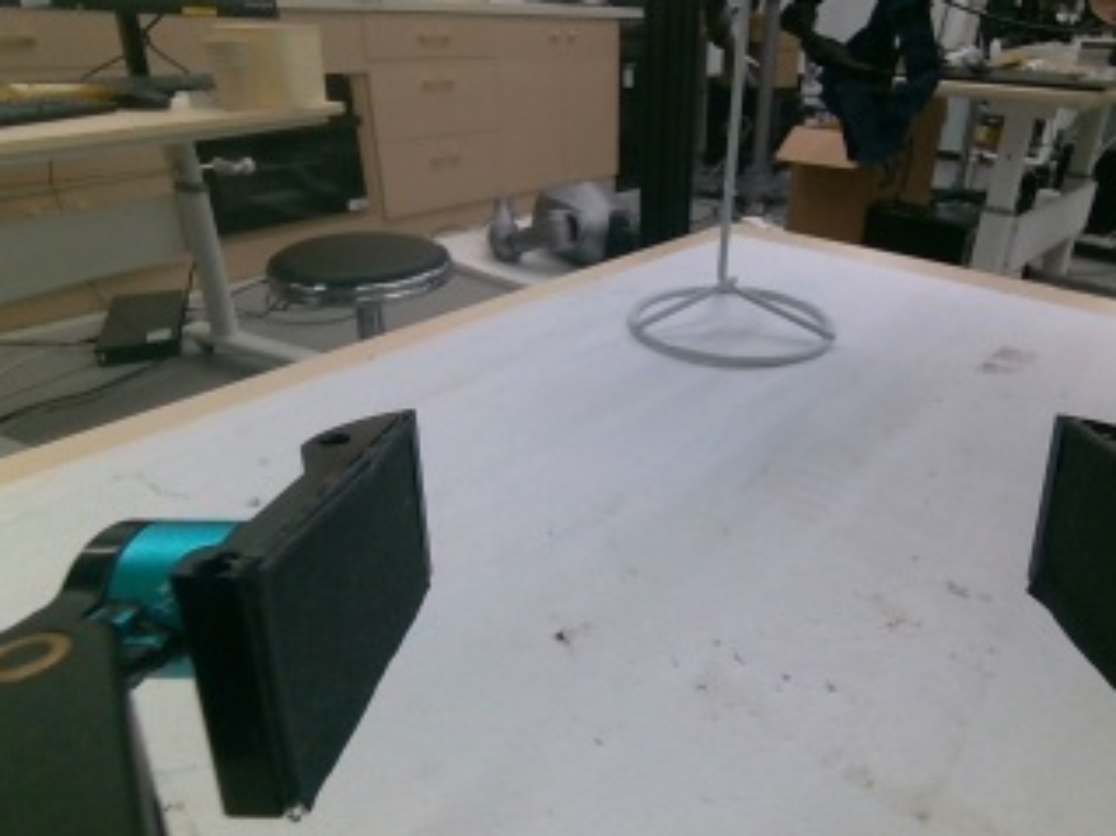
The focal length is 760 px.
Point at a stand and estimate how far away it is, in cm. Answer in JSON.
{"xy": [641, 320], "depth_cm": 49.2}
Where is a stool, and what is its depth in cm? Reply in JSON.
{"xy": [348, 267], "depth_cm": 130.6}
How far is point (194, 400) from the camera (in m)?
0.436
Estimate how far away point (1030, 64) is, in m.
2.167
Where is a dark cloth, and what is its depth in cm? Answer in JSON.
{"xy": [872, 103], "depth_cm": 40.6}
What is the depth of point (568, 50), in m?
3.174
